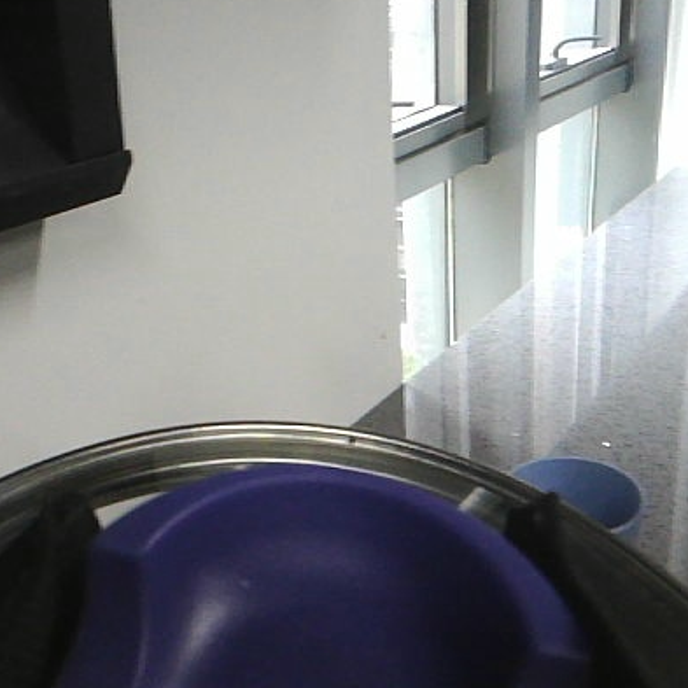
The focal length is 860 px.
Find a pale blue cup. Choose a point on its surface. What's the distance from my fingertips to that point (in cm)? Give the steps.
Where the fingertips would meet: pixel (301, 562), depth ≈ 11.6 cm
Pale blue cup: pixel (601, 491), depth ≈ 54.5 cm
Ahead = object depth - fingertip depth = 54.5 - 11.6 = 42.9 cm
Right of the fingertips ≈ 18.7 cm
Down from the fingertips ≈ 7.6 cm
Straight-line distance = sqrt(ahead^2 + right^2 + down^2) = sqrt(42.9^2 + 18.7^2 + 7.6^2) = 47.4 cm
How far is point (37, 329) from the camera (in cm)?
50.5
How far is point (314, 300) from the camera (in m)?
0.740
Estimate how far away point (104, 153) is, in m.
0.441
